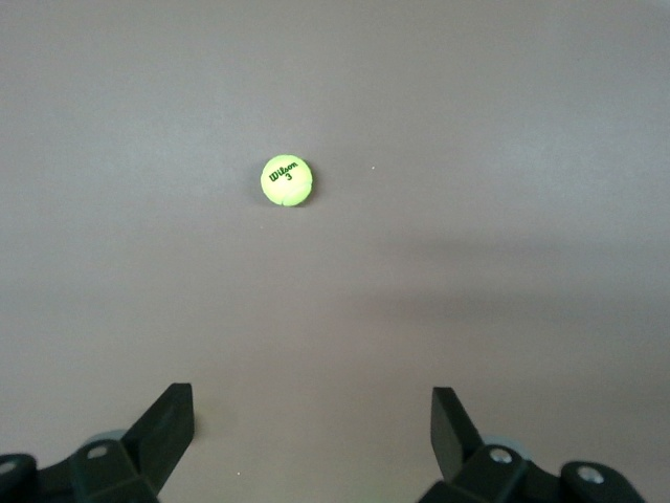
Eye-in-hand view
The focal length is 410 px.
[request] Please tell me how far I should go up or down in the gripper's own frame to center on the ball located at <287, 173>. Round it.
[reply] 0.14 m up
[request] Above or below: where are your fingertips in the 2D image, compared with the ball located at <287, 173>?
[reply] below
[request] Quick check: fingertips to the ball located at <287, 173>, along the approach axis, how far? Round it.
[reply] approximately 0.38 m
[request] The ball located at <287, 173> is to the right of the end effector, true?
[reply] no
